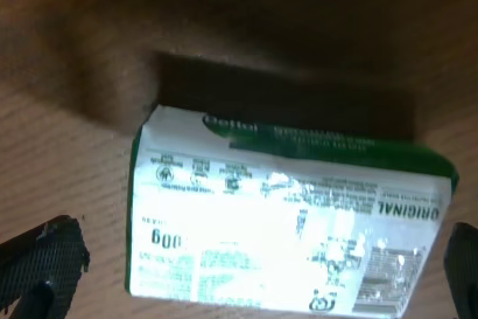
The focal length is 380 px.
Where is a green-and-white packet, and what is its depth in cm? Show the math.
Pixel: (285, 215)
Opposite edges: (130, 198), (432, 245)
Size in pixels = √((432 − 130)² + (245 − 198)²) = 306 px
Real size ≈ 8.5 cm
Depth = focal length × real size / size in pixels = 380 × 8.5 / 306 = 10.6 cm
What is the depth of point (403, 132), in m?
0.126
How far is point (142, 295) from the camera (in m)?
0.112
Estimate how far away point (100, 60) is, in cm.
11.5
